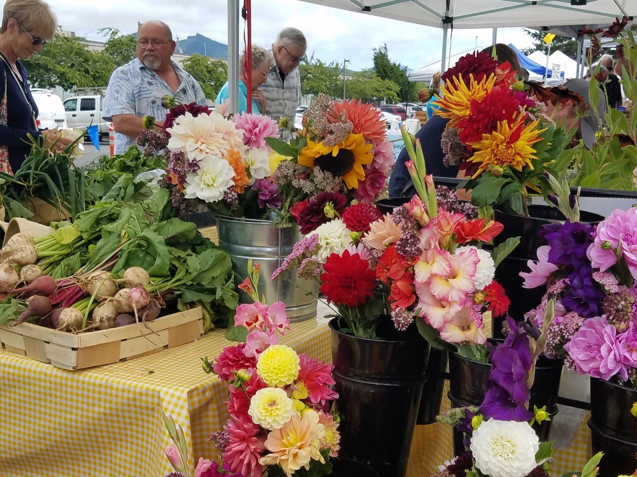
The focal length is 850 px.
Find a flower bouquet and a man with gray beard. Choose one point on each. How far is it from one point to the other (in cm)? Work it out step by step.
Flower bouquet: pixel (276, 403), depth ≈ 138.2 cm
Man with gray beard: pixel (147, 85), depth ≈ 369.1 cm
Difference in the image plane ≈ 118.2 cm
Depth difference = 369.1 − 138.2 = 230.9 cm
Distance = √(difference in the image plane² + depth difference²) = √(118.2² + 230.9²) = 259.4 cm
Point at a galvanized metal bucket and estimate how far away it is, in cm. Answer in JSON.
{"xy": [269, 260], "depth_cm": 189.4}
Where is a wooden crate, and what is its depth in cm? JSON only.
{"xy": [86, 341], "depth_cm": 168.4}
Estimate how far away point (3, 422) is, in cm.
182.5
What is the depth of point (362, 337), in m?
1.504
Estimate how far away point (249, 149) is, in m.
1.925
